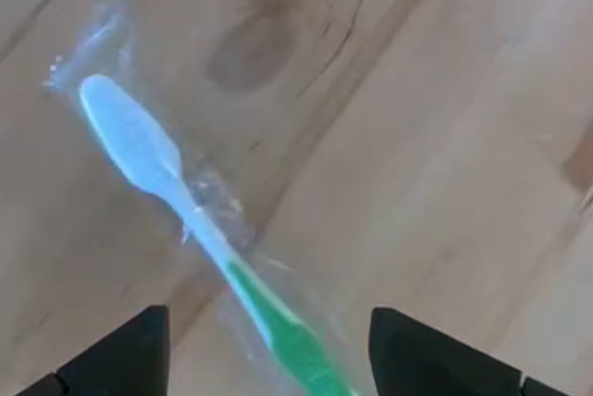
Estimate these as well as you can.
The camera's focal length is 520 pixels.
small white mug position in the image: not found
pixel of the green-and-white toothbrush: column 241, row 293
